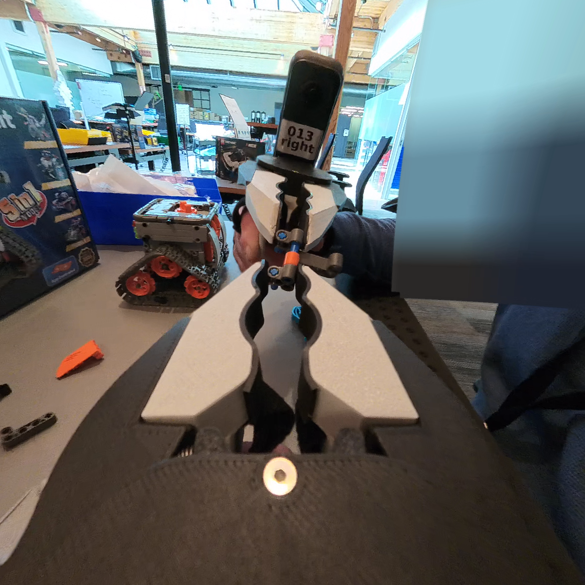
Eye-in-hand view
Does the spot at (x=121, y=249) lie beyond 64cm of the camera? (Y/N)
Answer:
N
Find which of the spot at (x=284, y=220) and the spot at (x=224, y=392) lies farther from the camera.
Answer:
The spot at (x=284, y=220) is deeper.
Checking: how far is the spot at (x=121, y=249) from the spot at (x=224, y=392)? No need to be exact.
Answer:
It comes to 54cm.
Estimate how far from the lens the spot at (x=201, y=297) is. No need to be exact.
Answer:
Depth: 37cm.
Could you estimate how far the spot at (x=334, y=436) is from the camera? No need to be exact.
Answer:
It's 7cm away.
